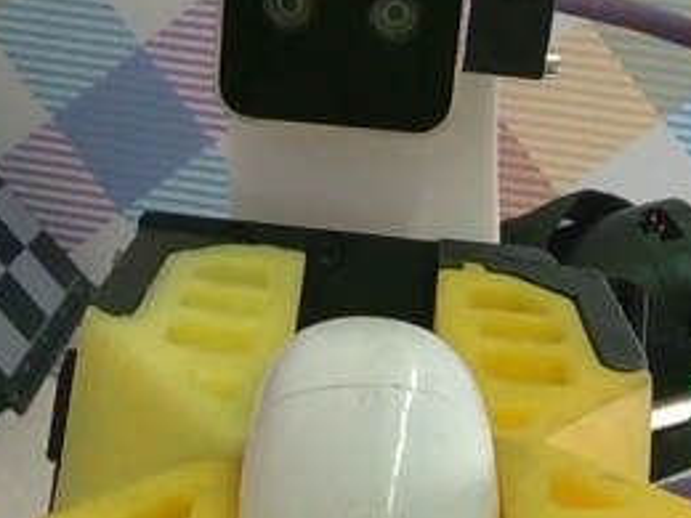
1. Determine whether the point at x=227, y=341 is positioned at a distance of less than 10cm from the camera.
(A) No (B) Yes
(A)
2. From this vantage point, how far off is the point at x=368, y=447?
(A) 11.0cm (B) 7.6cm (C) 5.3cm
(B)
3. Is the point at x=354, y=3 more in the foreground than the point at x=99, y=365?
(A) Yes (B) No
(B)
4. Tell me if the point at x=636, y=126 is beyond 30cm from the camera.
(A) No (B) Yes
(B)
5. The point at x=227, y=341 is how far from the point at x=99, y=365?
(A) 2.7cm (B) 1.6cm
(B)
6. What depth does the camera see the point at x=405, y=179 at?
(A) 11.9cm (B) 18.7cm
(B)
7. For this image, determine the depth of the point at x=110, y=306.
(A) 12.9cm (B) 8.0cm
(A)
